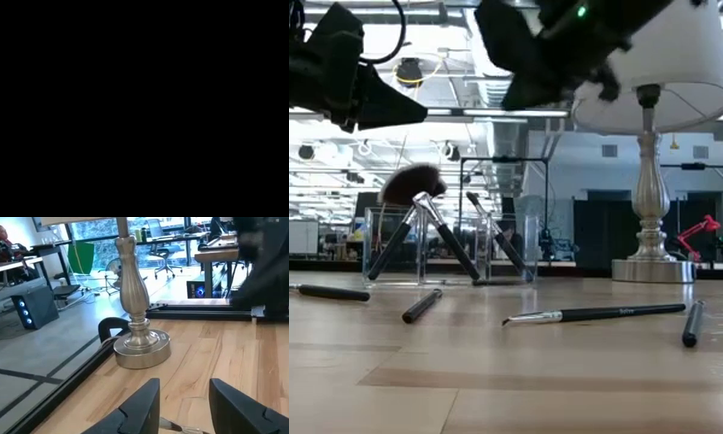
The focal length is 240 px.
does the gripper's pointing line pass within 4.7 cm of the lamp at (135, 325)

No

find the forward offset of the lamp at (135, 325) from the fingertips along the gripper's pointing direction
(Unit: cm)

37.4 cm in the pointing direction.

